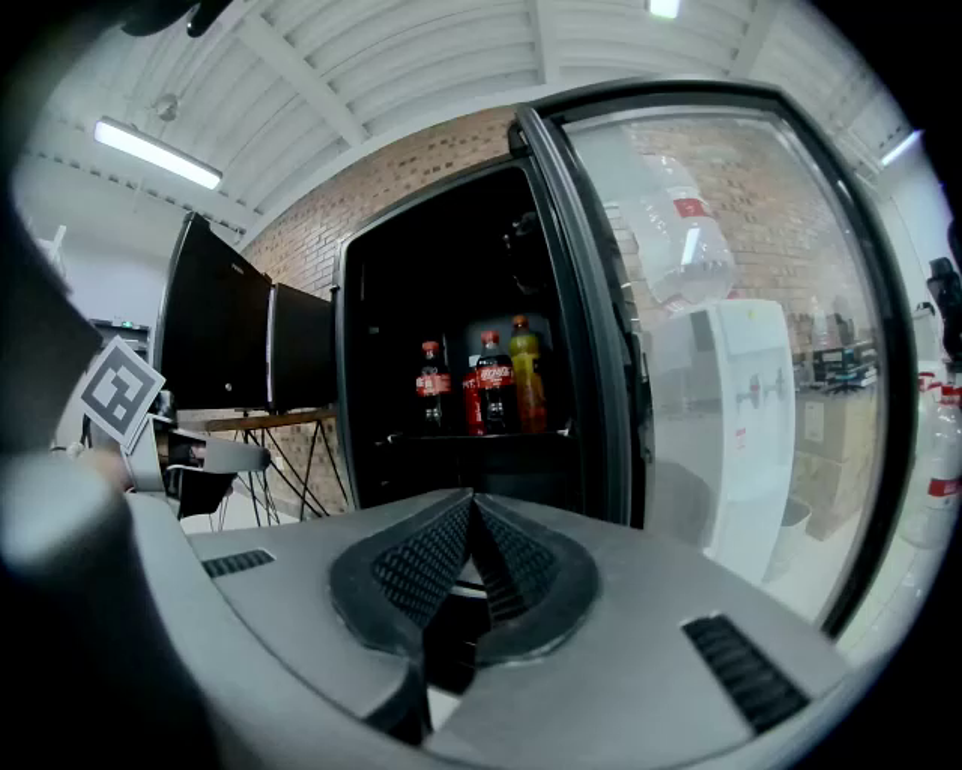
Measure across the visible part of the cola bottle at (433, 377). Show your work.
Physical size ≈ 16.4 cm
Edges: (433, 342), (433, 435)
Size in pixels = 435 − 342 = 93 px
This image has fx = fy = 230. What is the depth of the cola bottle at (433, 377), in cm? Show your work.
Distance = focal length × physical size ÷ size in pixels = 230 × 16.4 ÷ 93 = 40.6 cm
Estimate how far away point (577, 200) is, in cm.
13.5
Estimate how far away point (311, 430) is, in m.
1.133
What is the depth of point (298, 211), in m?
1.262
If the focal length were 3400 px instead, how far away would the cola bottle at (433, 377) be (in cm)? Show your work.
Distance = focal length × physical size ÷ size in pixels = 3400 × 16.4 ÷ 93 = 599.6 cm
